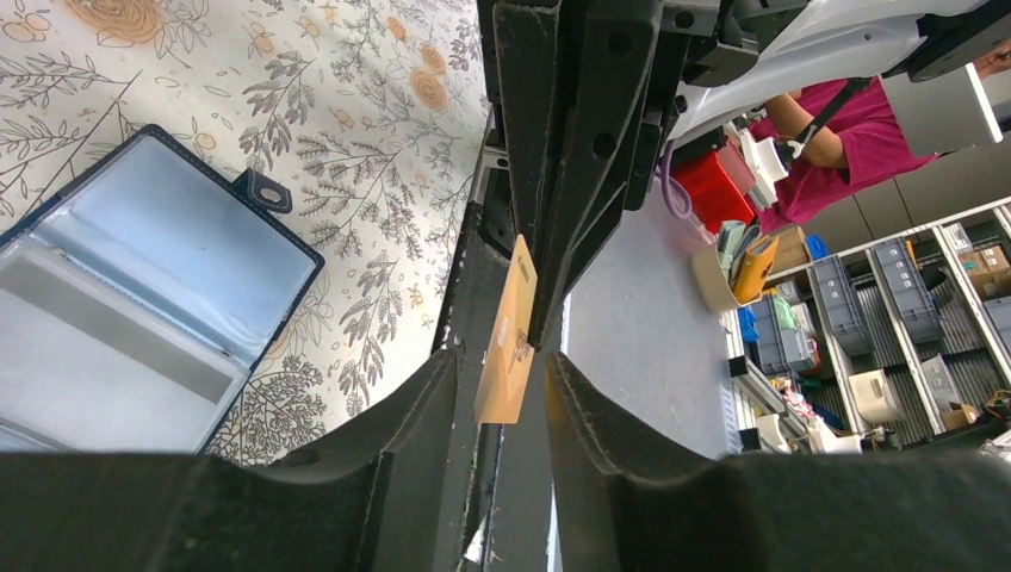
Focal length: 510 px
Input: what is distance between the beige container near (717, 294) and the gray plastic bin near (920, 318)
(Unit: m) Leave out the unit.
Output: 3.751
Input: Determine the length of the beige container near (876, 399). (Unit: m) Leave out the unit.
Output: 0.344
